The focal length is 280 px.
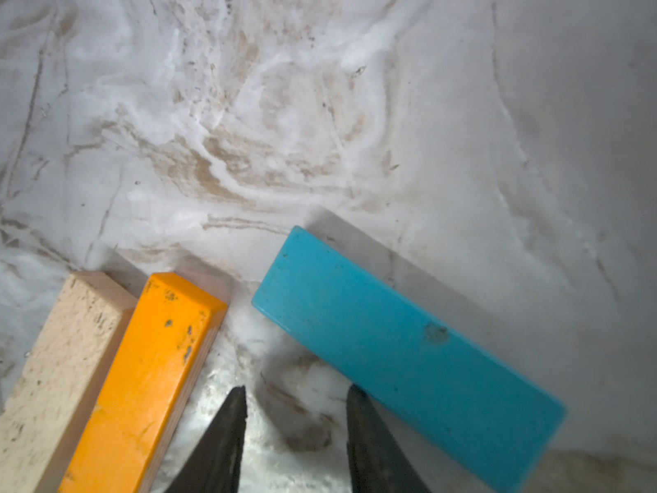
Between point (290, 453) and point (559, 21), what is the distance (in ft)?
0.552

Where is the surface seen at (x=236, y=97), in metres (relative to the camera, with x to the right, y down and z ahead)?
(-0.039, -0.058, 0.111)

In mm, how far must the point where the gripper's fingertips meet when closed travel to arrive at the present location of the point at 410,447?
40

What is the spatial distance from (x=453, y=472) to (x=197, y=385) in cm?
9.4

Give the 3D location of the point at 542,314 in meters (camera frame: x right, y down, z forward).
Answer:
(0.067, 0.020, 0.097)

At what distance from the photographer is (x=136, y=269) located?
10.9 centimetres

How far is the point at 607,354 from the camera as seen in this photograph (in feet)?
0.312

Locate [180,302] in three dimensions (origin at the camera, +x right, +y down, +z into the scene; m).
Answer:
(-0.052, 0.018, 0.092)

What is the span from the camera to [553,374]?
9.6cm

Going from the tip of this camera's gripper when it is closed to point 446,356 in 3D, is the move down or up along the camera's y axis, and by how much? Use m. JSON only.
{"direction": "up", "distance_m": 0.020}

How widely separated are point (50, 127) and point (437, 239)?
7.04 inches

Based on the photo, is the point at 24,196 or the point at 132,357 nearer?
the point at 132,357

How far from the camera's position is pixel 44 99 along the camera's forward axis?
4.68 inches

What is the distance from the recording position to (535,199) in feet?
0.327

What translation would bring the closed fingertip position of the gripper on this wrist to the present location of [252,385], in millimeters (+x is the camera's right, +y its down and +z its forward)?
(-19, -1, 7)

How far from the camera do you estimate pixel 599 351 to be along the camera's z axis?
0.313ft

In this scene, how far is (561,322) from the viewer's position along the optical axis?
0.317 ft

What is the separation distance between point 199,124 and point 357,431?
12.0cm

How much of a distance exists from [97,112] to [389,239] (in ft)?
0.462

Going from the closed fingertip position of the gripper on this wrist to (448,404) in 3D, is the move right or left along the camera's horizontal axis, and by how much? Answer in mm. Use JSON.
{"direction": "right", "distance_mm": 45}

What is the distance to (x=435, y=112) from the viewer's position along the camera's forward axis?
104 mm

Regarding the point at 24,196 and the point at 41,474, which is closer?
the point at 41,474

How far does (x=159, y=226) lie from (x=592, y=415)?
0.162 m

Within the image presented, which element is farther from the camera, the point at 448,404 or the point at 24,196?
the point at 24,196

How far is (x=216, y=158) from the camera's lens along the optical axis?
110mm
